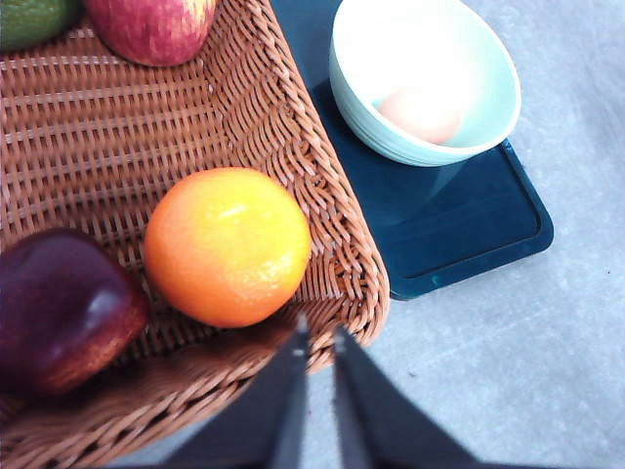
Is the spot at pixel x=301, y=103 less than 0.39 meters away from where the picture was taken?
Yes

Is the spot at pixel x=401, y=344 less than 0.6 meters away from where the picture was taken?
Yes

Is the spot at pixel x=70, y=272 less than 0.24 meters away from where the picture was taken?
Yes

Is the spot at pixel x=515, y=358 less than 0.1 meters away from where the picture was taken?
No

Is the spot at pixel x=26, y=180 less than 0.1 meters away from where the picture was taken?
No

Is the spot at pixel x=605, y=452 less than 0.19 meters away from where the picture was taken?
No

